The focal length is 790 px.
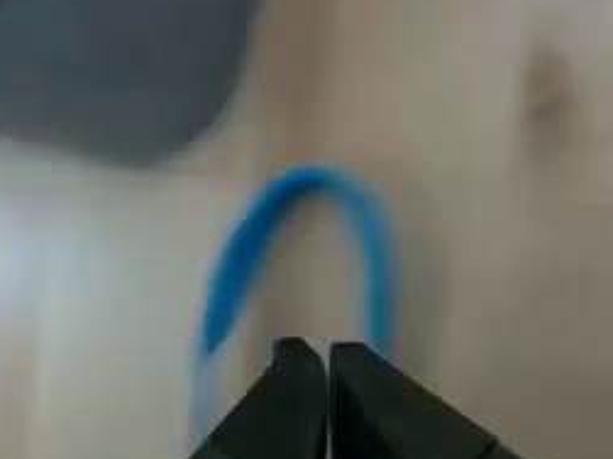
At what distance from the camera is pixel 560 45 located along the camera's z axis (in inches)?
4.75

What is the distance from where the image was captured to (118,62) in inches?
5.63

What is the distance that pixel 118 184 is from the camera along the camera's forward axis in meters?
0.147

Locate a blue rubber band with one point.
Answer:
(308, 206)

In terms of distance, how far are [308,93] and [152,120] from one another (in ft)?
0.095

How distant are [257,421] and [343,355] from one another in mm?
24

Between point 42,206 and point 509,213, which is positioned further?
point 42,206

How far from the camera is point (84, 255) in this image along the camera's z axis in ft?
0.485

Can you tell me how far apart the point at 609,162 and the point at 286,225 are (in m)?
0.050

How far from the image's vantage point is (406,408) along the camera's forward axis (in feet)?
0.275

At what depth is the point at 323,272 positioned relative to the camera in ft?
0.425

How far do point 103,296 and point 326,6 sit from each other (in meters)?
0.066

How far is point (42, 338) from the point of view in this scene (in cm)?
14.9

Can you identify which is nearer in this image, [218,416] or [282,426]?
[282,426]

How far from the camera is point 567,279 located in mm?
116

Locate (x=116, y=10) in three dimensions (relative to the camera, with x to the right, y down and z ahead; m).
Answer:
(-0.036, -0.041, 0.146)

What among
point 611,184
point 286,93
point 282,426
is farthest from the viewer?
point 286,93

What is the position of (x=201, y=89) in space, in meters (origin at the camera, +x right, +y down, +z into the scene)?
(-0.018, -0.024, 0.136)
